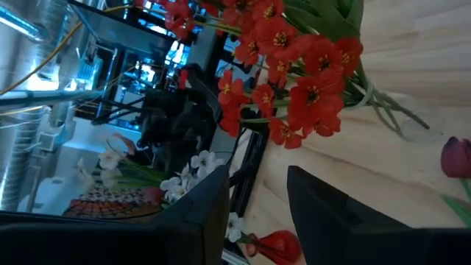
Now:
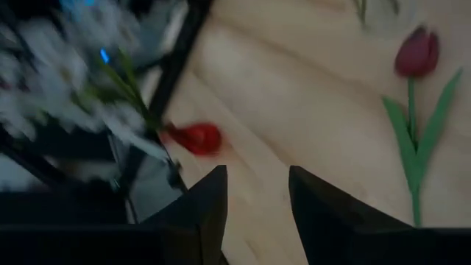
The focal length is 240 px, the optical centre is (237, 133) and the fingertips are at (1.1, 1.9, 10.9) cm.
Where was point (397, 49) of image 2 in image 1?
[440, 155]
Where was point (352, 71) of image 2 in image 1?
[405, 175]
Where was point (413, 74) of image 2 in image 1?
[462, 176]
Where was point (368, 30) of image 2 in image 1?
[408, 143]
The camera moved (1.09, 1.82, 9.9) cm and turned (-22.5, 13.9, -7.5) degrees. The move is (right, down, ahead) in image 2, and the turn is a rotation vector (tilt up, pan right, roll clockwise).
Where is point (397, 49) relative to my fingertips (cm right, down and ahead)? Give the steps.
Same point in image 1: (440, 155)
Lens distortion: small
Without the rotation = (440, 155) rotated by (22.5, -13.9, 7.5) degrees = (360, 82)
Parallax in x = 360 - 397 = -37 px
Pixels from centre = 360 - 237 = 123 px
Depth = (focal length × move right - pixels from centre × move ahead) / parallax = (240 × 1.09 - 123 × 9.9) / (-37) = (261.6 - 1217.7) / (-37) = -956.1 / (-37) = 25.8 cm
Right of the camera ≈ 17.4 cm
Down from the camera ≈ -9.2 cm
Offset = (right, down, depth) - fingertips = (17.4, -9.2, 25.8) - (1.1, 1.9, 10.9) = (16.3, -11.1, 14.9) cm
Would closing now pinch that exact spot? no
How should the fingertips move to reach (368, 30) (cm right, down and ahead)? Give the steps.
Same point in image 1: (408, 143)
Lens distortion: small
Without the rotation = (408, 143) rotated by (22.5, -13.9, 7.5) degrees = (340, 68)
Parallax in y = 68 - 30 = 38 px
Pixels from centre = 68 - 133 = -65 px
Depth = (focal length × move down - pixels from centre × move ahead) / parallax = (240 × 1.82 - (-65) × 9.9) / 38 = (436.8 - (-643.5)) / 38 = 1080.3 / 38 = 28.4 cm
Right of the camera ≈ 15.7 cm
Down from the camera ≈ -12.3 cm
Offset = (right, down, depth) - fingertips = (15.7, -12.3, 28.4) - (1.1, 1.9, 10.9) = (14.6, -14.2, 17.5) cm
Would closing now pinch that exact spot? no
